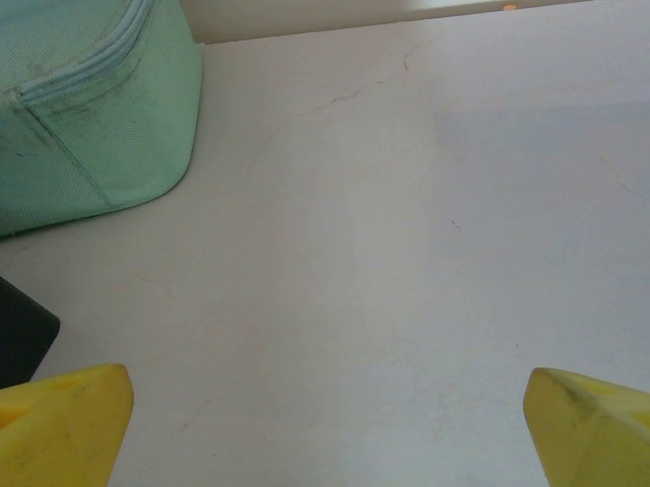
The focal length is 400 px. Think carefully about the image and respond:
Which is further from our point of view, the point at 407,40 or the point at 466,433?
the point at 407,40

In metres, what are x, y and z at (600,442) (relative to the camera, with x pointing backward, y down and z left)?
(-0.070, 0.035, -0.049)

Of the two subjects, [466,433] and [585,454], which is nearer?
[585,454]

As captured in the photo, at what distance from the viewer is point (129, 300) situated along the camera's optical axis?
0.209 metres

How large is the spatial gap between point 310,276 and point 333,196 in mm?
57

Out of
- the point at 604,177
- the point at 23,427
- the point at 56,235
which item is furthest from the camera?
the point at 56,235

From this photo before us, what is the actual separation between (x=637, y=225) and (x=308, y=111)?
0.213 meters

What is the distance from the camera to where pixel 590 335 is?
0.530ft

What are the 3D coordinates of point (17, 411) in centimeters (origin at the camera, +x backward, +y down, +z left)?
(-7.1, 3.0, 5.5)

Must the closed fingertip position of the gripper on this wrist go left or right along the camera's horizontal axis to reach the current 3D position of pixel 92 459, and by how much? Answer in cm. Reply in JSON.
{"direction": "left", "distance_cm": 4.9}

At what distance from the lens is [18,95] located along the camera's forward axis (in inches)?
7.58

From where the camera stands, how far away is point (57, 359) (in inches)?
7.60

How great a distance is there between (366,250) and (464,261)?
0.159 feet

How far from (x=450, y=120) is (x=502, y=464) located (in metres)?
0.203

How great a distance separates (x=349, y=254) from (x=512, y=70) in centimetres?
19.9

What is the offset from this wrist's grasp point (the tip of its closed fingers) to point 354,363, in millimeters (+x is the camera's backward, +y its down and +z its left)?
(-76, 18, -12)

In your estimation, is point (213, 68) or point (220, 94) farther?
point (213, 68)

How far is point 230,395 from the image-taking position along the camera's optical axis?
0.555 ft

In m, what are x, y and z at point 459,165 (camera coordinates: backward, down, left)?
(-0.235, -0.046, -0.081)

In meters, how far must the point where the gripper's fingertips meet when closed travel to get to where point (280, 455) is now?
0.077

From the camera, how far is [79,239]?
0.245m

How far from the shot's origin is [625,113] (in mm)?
241

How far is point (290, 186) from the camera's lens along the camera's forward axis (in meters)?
0.246

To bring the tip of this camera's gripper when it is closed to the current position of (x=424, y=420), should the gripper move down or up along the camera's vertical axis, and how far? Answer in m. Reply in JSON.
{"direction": "down", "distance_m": 0.034}

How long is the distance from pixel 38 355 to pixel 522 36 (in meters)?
0.392

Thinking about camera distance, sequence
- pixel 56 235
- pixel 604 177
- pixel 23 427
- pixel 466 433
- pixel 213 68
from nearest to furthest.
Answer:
pixel 23 427
pixel 466 433
pixel 604 177
pixel 56 235
pixel 213 68

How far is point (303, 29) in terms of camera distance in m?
0.404
